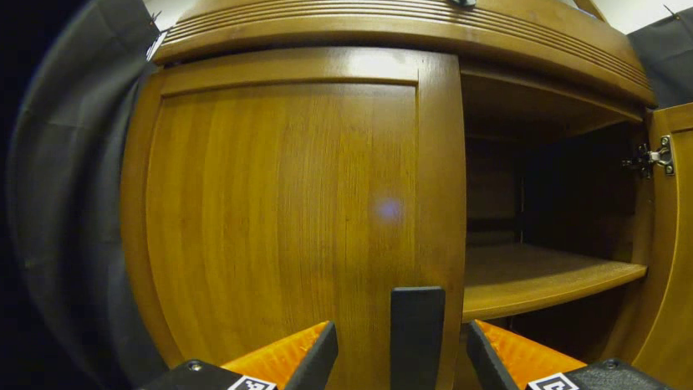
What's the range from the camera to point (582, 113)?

8.2 in

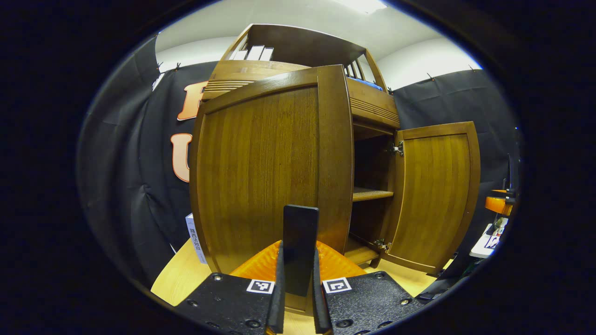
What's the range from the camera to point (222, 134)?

8.7 in

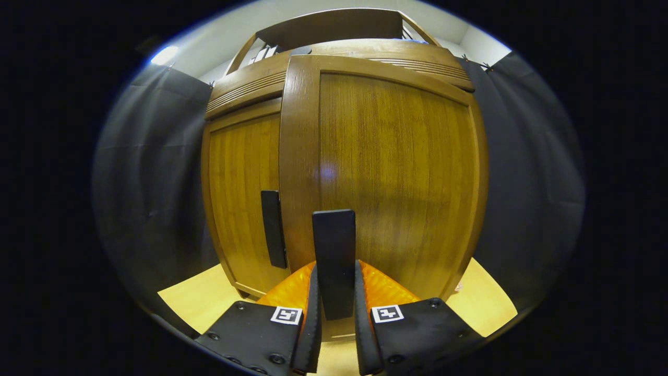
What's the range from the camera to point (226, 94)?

10.4 in

